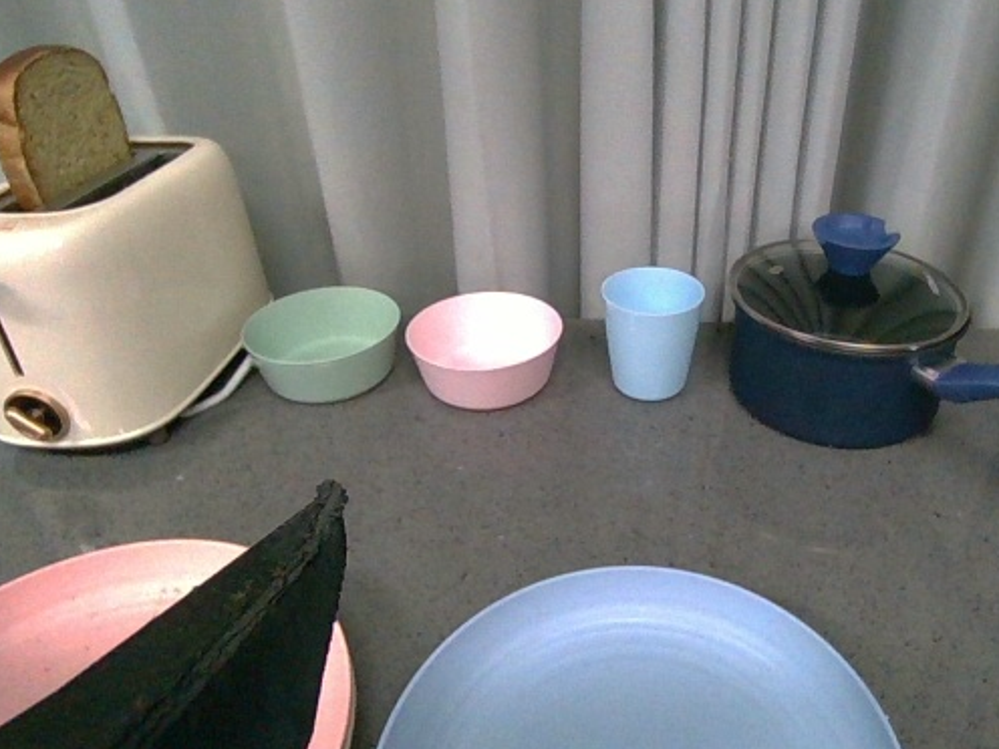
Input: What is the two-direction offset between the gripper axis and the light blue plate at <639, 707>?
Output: Right: 0.7cm, then down: 27.1cm
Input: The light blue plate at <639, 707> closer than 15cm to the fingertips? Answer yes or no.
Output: No
